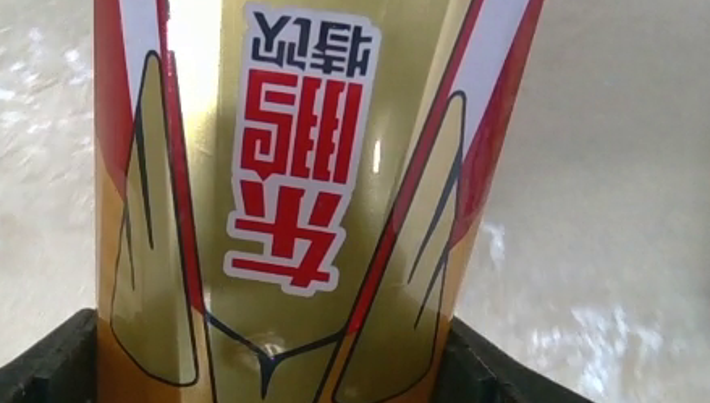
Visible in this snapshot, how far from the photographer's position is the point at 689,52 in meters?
0.200

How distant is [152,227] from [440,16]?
0.153 feet

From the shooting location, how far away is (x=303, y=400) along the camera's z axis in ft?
0.341

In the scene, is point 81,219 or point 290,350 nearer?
point 290,350

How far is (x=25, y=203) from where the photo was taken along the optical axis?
0.208m

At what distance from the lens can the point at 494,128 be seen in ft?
0.331

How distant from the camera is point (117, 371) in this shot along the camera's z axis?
0.361ft

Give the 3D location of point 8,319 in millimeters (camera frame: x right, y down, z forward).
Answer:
(-115, 39, 217)

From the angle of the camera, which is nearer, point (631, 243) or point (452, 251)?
point (452, 251)

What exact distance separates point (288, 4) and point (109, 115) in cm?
3.1

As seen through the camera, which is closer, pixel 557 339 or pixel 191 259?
pixel 191 259

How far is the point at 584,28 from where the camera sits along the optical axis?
199 millimetres

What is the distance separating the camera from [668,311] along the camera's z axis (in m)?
0.218

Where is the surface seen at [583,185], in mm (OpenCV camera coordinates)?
(64, -4, 209)

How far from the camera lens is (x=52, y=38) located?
197mm

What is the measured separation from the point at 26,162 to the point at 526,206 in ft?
0.493

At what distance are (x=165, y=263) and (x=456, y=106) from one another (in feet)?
0.148

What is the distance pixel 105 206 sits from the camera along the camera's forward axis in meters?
0.102

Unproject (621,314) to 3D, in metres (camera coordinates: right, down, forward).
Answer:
(0.079, 0.034, 0.218)

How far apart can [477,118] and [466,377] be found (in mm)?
41

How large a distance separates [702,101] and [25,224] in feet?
0.658
